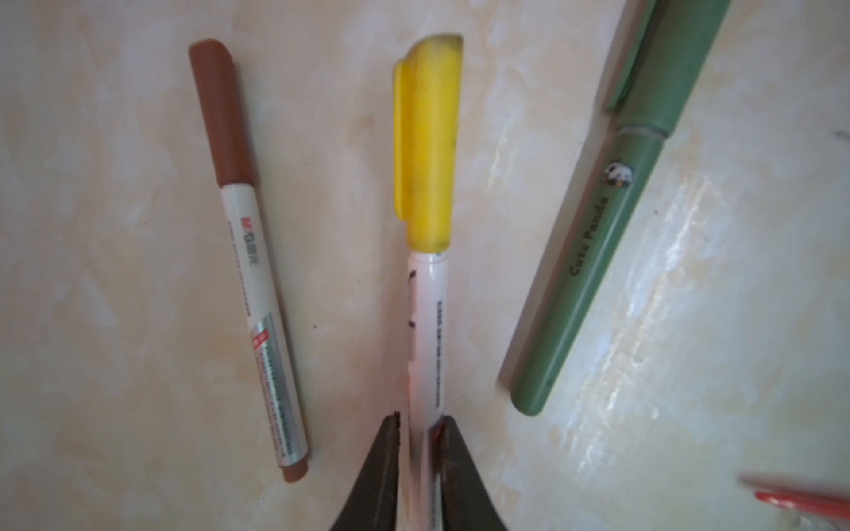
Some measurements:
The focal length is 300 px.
Query: Which way, left or right in the camera's view, would the white pen at [427, 322] move if kicked on the side turned away from the brown-capped white-silver pen at [257, 275]?
(A) left
(B) right
Result: (A) left
Query: Which gripper side, left or right, should face the brown-capped white-silver pen at [257, 275] for a sideways push, as the camera sees it?
(A) right
(B) left
Result: (B) left
Query: Moving straight at a fixed speed, which of the yellow cap at [427, 137] or the brown-capped white-silver pen at [257, 275] would take the camera fewer seconds to touch?
(A) the yellow cap
(B) the brown-capped white-silver pen
Result: (A) the yellow cap
Query: Would nudging the white pen at [427, 322] rightward in the camera's view give it more room from the capped dark green pen at [593, 257]?
(A) no
(B) yes
Result: (A) no
Query: Suppose the gripper picks items starting from the bottom of the frame and working up. Which of the yellow cap at [427, 137] or the white pen at [427, 322] does it pick second?
(A) the yellow cap
(B) the white pen
Result: (A) the yellow cap
